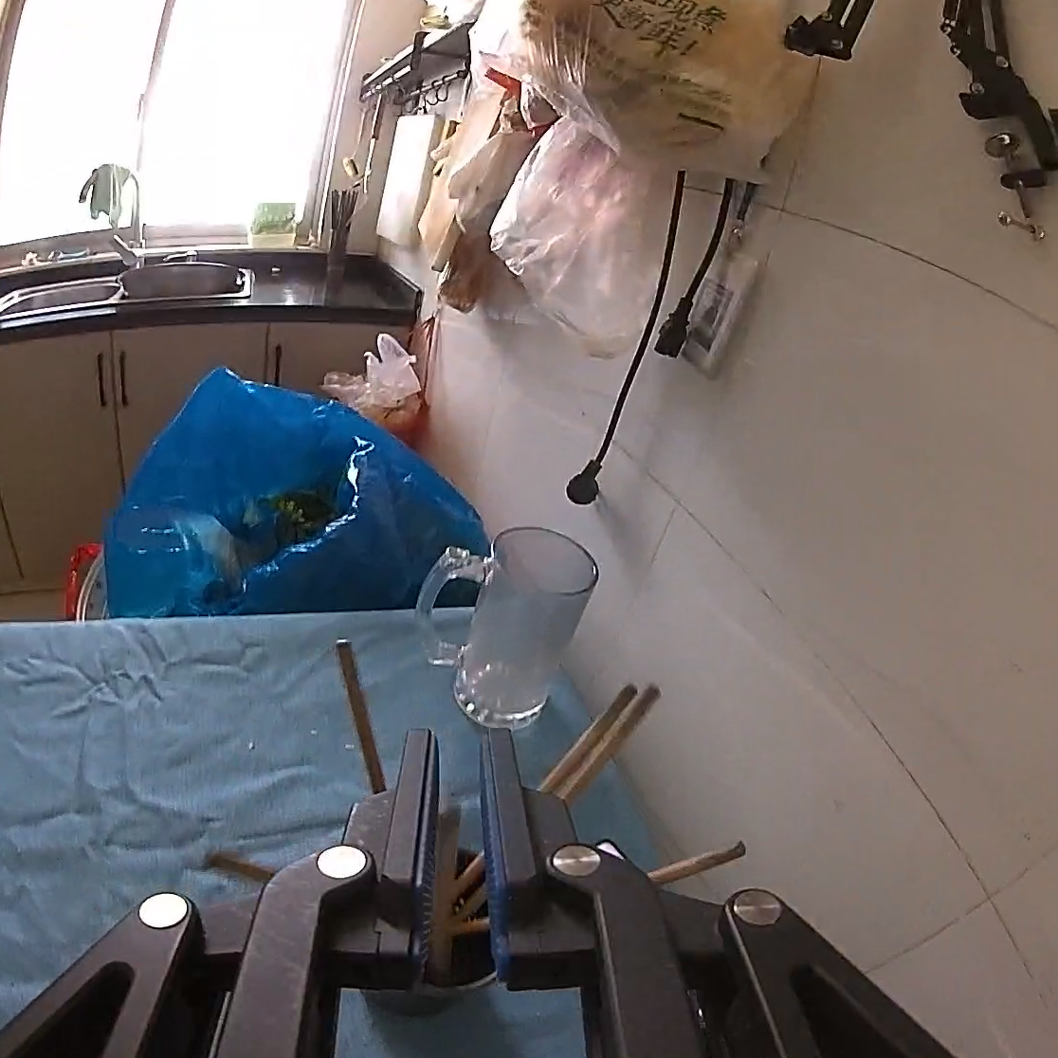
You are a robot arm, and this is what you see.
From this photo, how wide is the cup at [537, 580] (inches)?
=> 4.7in.
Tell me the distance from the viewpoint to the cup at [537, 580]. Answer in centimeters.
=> 40.9cm.
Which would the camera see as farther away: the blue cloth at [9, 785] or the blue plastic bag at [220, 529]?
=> The blue plastic bag.
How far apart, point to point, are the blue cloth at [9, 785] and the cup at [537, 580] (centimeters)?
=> 42.6cm.
